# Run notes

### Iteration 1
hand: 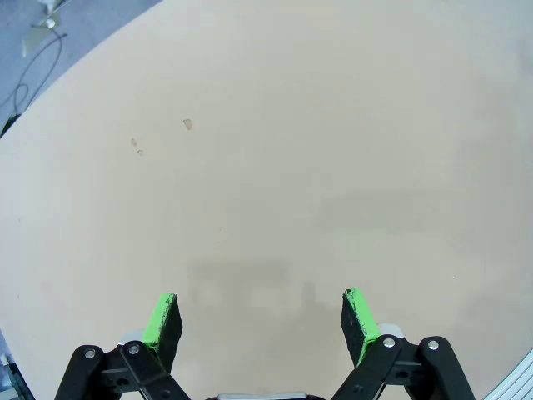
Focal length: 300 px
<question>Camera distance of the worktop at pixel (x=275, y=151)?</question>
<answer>26.4 centimeters</answer>
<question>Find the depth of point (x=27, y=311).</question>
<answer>26.1 centimeters</answer>

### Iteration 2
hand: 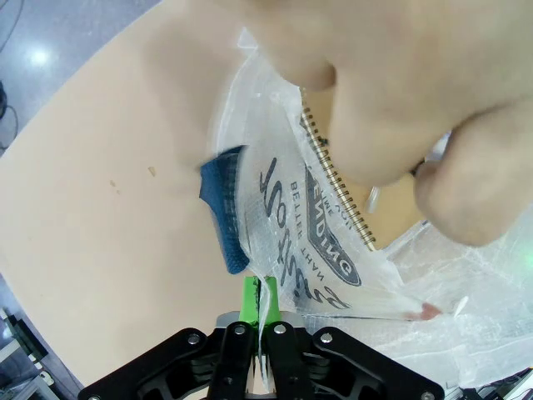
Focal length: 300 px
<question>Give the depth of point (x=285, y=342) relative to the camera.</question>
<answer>9.8 centimeters</answer>
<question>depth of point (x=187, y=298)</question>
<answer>38.3 centimeters</answer>

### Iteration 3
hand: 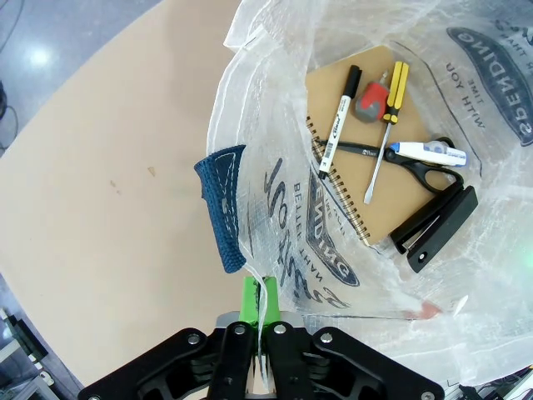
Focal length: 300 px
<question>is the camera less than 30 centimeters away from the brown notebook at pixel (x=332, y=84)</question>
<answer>yes</answer>
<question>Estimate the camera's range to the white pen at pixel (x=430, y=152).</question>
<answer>17.5 centimeters</answer>
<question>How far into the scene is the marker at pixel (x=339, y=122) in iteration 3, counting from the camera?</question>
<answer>16.7 centimeters</answer>

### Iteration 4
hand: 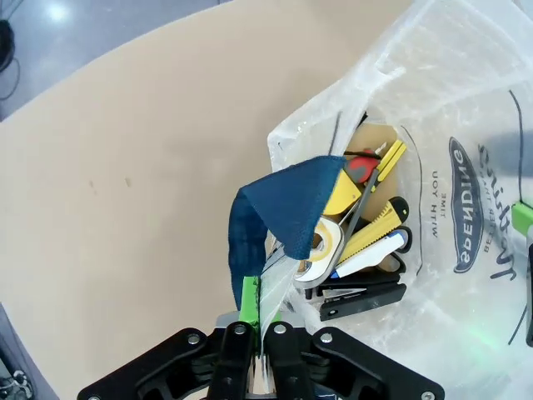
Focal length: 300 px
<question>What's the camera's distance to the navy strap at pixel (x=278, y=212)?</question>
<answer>13.7 centimeters</answer>
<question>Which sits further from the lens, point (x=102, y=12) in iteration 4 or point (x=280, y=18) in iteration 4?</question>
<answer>point (x=102, y=12) in iteration 4</answer>
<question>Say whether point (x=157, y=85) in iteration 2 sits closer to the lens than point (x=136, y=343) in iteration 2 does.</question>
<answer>yes</answer>
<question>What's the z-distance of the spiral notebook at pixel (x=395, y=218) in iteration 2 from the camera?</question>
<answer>19.1 centimeters</answer>
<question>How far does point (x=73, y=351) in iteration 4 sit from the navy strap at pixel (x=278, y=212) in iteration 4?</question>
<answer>48.7 centimeters</answer>
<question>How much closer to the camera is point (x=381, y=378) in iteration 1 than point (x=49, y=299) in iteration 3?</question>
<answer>29.8 centimeters</answer>
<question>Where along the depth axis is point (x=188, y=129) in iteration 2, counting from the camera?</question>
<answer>34.6 centimeters</answer>
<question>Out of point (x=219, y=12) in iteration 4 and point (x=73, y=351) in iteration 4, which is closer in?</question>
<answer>point (x=219, y=12) in iteration 4</answer>
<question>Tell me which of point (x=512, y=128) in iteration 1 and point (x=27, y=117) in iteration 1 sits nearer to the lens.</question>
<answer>point (x=512, y=128) in iteration 1</answer>
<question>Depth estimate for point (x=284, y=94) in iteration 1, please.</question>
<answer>27.1 centimeters</answer>
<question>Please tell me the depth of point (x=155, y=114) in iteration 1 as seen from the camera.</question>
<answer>27.8 centimeters</answer>
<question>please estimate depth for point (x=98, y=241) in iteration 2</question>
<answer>36.5 centimeters</answer>
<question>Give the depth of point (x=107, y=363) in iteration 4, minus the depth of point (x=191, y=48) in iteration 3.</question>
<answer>7.9 centimeters</answer>
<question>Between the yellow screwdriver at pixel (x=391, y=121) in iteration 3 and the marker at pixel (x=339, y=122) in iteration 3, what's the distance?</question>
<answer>3.6 centimeters</answer>
